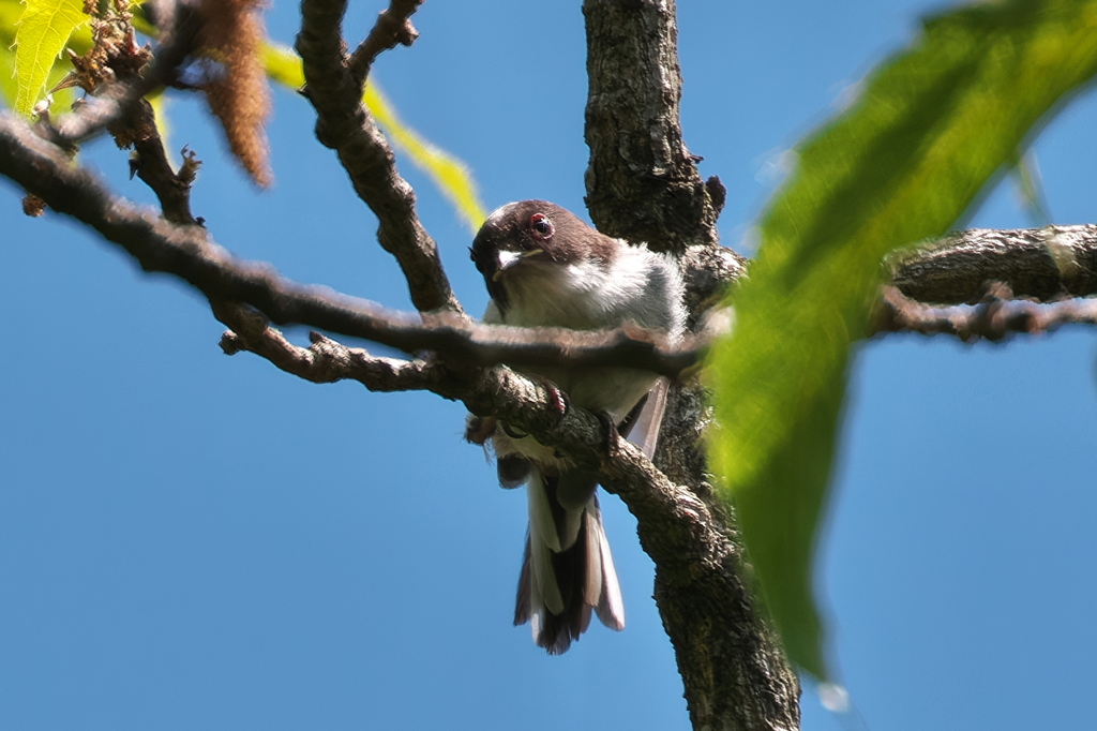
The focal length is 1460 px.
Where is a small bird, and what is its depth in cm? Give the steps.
Pixel: (558, 491)
Edges: (561, 652), (572, 214)
Span in pixels = sqrt((572 - 561)^2 + (652 - 214)^2) = 438 px
Actual span ≈ 11.0 cm
Distance from the camera = focal length * actual span / span in pixels = 1460 * 11.0 / 438 = 36.7 cm
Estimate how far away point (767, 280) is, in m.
0.15
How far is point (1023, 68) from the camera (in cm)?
15.0
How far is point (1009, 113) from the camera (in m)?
0.15
